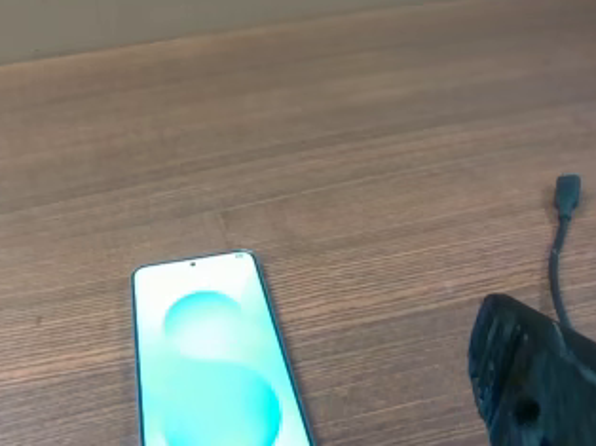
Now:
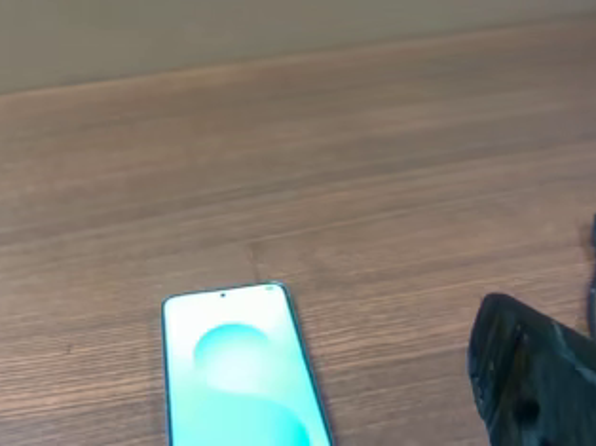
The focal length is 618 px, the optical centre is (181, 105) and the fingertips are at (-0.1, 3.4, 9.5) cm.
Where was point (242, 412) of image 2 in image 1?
[212, 378]
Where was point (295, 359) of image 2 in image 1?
[264, 325]
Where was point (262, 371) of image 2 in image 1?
[233, 337]
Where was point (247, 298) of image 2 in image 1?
[217, 267]
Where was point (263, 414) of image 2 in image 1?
[233, 379]
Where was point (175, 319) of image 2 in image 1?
[145, 290]
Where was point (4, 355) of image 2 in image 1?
out of view
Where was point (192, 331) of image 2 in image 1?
[162, 300]
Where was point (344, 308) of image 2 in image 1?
[313, 274]
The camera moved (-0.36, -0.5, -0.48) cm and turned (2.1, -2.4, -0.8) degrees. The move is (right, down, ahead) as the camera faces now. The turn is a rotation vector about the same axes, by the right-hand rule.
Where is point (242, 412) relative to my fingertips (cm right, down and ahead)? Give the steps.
In image 1: (212, 378)
Lens distortion: small
With the camera's turn undone = (212, 378) rotated by (-2.1, 2.4, 0.8) degrees = (235, 407)
Shift in x = 235 − 242 = -7 px, too small to triangulate
Estimated depth ≈ 27.6 cm
Right of the camera = (x − centre x) × depth ÷ focal length = (242 − 181) × 27.6 ÷ 618 = 2.7 cm
Down from the camera = (y − centre y) × depth ÷ focal length = (412 − 105) × 27.6 ÷ 618 = 13.7 cm
Offset = (right, down, depth) − fingertips = (2.7, 13.7, 27.6) − (-0.1, 3.4, 9.5) = (2.8, 10.3, 18.1) cm
Between the fingers? no
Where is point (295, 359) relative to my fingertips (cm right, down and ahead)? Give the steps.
In image 1: (264, 325)
Lens distortion: small
With the camera's turn undone = (264, 325) rotated by (-2.1, 2.4, 0.8) degrees = (289, 354)
Shift in x = 289 − 295 = -6 px, too small to triangulate
Estimated depth ≈ 29.9 cm
Right of the camera = (x − centre x) × depth ÷ focal length = (295 − 181) × 29.9 ÷ 618 = 5.5 cm
Down from the camera = (y − centre y) × depth ÷ focal length = (359 − 105) × 29.9 ÷ 618 = 12.3 cm
Offset = (right, down, depth) − fingertips = (5.5, 12.3, 29.9) − (-0.1, 3.4, 9.5) = (5.6, 8.9, 20.4) cm
Between the fingers? no
